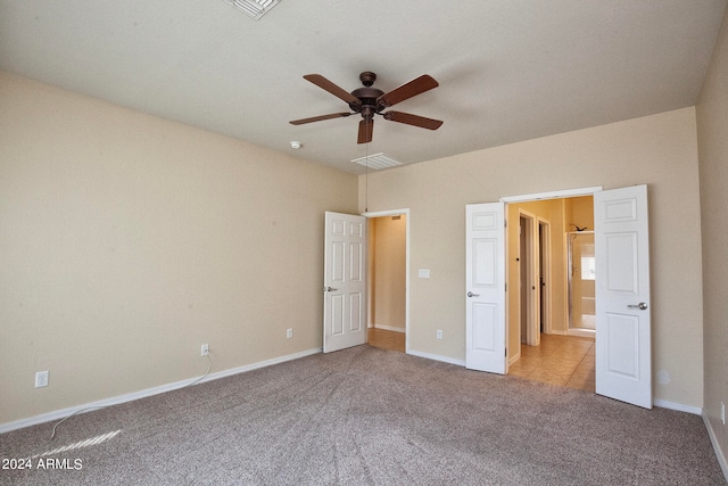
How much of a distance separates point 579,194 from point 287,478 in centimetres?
377

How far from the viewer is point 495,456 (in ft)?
7.73

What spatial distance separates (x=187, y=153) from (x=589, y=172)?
4.31 m

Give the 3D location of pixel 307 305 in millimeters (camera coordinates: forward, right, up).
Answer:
(4922, -797, -886)

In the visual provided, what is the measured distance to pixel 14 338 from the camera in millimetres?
2713

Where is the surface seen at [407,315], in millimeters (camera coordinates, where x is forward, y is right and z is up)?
(5074, 639, -1063)

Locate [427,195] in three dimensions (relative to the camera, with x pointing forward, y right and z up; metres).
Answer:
(5.00, 0.91, 0.69)

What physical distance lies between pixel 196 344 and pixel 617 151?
484cm

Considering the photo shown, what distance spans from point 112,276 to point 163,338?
0.79 metres

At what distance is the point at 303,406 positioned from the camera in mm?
3135

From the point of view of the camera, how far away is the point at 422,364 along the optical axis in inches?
177

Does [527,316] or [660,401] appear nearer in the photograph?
[660,401]

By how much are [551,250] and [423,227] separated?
3.13 meters

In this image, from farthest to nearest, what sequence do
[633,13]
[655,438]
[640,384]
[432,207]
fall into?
[432,207] → [640,384] → [655,438] → [633,13]

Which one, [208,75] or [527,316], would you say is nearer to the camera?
[208,75]

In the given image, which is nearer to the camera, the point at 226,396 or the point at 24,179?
the point at 24,179

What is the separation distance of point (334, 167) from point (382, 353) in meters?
2.86

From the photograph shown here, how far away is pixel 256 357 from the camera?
4.29 m

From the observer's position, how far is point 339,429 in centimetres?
272

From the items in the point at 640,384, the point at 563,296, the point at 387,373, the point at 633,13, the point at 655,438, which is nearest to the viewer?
the point at 633,13

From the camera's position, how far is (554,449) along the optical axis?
8.10ft

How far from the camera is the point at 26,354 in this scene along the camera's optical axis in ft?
9.07

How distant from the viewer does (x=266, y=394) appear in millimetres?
3426
